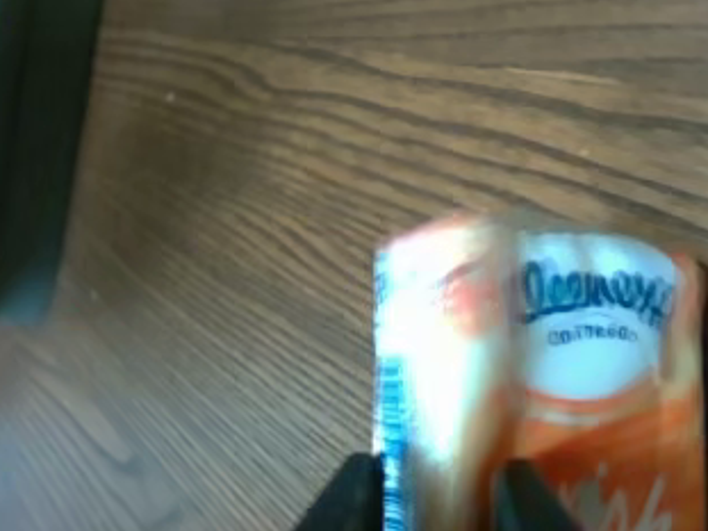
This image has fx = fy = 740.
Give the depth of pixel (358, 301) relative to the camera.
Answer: 0.200 meters
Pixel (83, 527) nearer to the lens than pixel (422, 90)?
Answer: No
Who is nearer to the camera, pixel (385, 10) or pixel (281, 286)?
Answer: Pixel (385, 10)
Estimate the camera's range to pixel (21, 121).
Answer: 0.344 meters
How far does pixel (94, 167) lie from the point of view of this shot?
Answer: 0.350 meters
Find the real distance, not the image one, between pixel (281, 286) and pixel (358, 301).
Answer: 0.037 meters
